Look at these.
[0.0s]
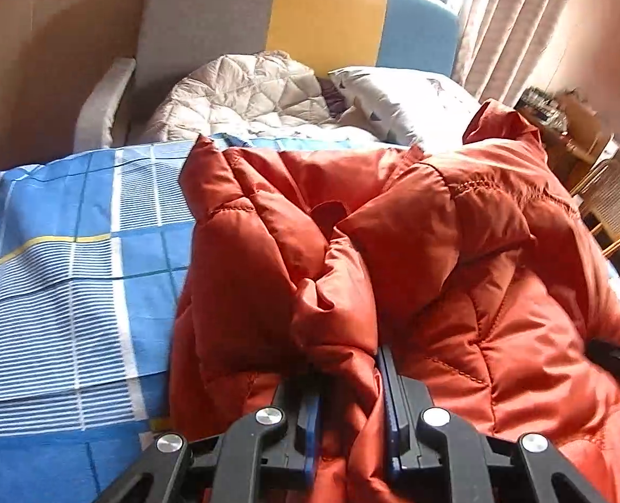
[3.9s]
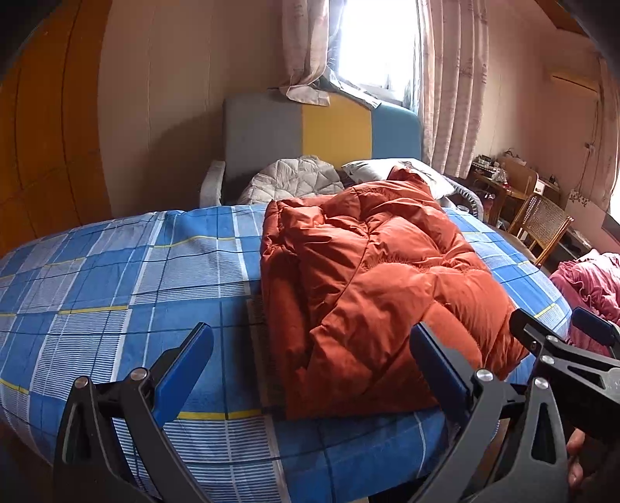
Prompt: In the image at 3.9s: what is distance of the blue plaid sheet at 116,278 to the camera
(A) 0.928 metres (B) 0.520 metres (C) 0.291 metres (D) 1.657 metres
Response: (C) 0.291 metres

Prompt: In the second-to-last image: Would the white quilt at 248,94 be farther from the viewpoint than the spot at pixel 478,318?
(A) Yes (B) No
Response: (A) Yes

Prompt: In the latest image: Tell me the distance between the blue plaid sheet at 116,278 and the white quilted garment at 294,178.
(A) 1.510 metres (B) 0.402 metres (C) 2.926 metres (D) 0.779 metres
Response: (D) 0.779 metres

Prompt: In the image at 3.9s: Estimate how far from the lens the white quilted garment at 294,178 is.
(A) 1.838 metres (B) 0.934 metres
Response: (B) 0.934 metres

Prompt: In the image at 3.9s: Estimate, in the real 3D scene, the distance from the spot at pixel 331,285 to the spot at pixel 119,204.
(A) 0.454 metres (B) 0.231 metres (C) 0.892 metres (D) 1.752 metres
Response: (D) 1.752 metres

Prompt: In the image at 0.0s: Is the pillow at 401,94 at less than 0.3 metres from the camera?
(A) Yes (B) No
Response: (B) No

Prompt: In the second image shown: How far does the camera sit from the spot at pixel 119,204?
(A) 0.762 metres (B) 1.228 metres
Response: (B) 1.228 metres

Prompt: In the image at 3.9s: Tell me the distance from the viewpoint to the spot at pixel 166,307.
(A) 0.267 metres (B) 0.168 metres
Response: (A) 0.267 metres

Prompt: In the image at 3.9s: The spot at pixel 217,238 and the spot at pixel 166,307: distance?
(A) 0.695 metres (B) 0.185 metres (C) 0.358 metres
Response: (B) 0.185 metres

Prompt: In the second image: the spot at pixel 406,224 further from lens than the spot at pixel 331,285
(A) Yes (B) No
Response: (A) Yes

